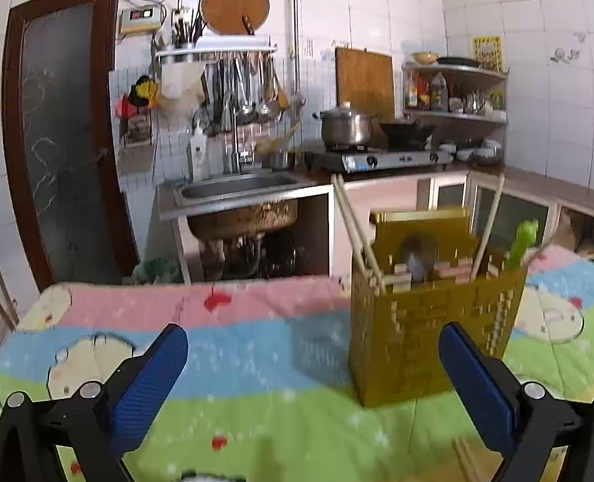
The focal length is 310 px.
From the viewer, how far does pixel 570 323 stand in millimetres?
283

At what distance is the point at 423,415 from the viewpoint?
0.230m

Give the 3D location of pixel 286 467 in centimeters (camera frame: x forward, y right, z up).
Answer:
(19.6, -1.1, -18.0)

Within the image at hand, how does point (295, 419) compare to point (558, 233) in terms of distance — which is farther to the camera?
point (558, 233)

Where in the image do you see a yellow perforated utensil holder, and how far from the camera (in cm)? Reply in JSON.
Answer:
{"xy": [431, 322], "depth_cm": 21.8}

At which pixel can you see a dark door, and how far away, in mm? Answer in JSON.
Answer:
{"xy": [62, 142], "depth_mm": 1093}

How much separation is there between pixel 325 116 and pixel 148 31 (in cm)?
96.0

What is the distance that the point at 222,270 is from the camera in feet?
4.860

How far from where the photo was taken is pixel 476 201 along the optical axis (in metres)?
1.469

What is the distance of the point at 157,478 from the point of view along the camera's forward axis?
17.5cm

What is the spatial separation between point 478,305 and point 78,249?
1663 mm

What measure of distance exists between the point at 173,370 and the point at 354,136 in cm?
133.6

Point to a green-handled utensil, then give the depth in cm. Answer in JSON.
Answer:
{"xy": [523, 244], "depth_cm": 20.8}

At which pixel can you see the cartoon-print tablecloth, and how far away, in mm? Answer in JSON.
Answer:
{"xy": [262, 421], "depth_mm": 240}

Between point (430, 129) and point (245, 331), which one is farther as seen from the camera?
point (430, 129)

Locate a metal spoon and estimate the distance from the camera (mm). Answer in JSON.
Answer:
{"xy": [415, 257], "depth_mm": 273}

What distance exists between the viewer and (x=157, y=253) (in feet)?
4.837

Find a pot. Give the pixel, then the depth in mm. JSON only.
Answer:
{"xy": [346, 128], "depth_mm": 1282}

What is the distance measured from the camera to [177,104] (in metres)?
1.170

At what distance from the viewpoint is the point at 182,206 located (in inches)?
37.16

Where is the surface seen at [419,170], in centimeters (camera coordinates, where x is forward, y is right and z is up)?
(134.5, 57.7, 33.5)

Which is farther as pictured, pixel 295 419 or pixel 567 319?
pixel 567 319

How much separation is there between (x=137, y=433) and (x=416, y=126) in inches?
62.56
